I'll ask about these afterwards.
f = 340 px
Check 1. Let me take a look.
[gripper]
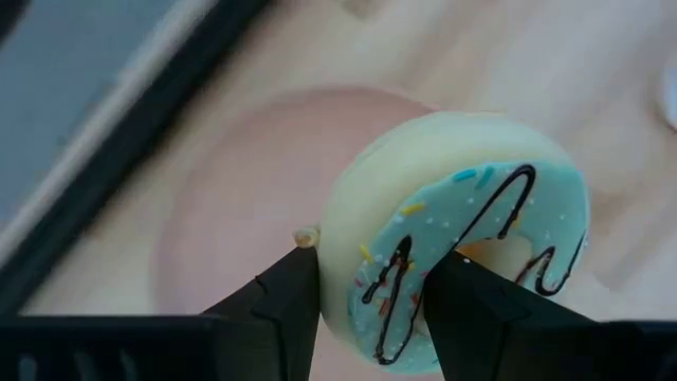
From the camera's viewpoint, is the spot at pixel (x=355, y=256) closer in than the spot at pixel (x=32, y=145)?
yes

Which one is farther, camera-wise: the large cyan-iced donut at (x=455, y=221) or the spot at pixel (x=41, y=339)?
the large cyan-iced donut at (x=455, y=221)

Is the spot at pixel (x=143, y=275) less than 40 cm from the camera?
yes

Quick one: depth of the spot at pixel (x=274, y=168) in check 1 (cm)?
around 18.2 cm

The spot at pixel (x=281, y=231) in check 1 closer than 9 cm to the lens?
no

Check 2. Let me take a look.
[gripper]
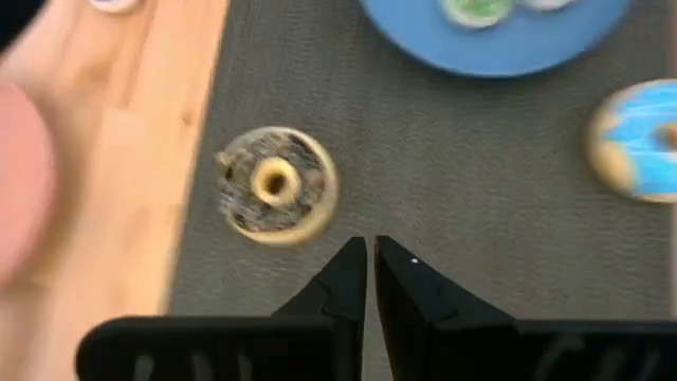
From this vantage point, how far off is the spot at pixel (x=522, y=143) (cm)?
around 25.3 cm

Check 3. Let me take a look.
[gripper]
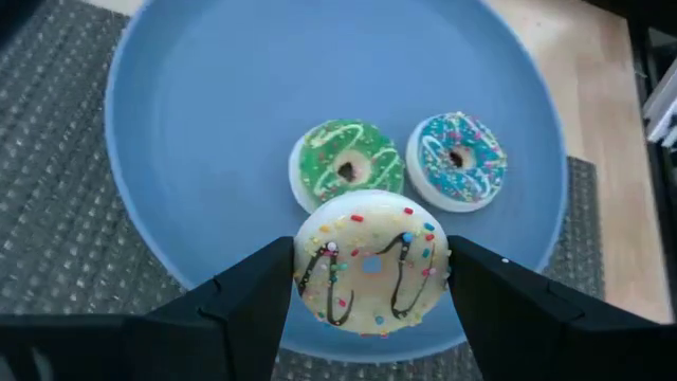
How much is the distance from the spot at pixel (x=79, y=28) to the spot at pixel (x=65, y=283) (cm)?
around 11.3 cm

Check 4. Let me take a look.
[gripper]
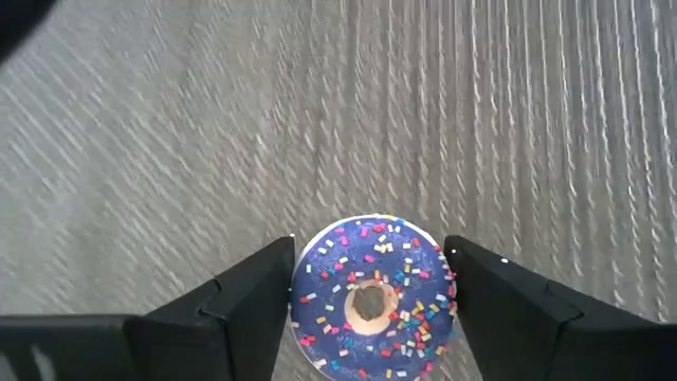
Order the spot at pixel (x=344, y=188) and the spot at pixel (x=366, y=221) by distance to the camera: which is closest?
the spot at pixel (x=366, y=221)

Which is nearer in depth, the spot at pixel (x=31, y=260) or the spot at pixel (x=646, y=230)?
the spot at pixel (x=646, y=230)

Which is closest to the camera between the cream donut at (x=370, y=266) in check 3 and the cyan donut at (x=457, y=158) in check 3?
the cream donut

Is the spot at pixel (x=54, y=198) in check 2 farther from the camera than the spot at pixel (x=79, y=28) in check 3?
yes

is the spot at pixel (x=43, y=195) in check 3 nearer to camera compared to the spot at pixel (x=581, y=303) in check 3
no

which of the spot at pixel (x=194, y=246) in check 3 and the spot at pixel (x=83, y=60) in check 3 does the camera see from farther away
the spot at pixel (x=83, y=60) in check 3

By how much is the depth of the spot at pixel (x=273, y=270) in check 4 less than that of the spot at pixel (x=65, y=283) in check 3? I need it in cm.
3.9 cm

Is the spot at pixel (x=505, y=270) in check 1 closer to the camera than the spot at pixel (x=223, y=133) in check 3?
yes

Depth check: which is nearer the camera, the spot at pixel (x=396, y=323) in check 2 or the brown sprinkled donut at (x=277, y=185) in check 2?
the spot at pixel (x=396, y=323) in check 2

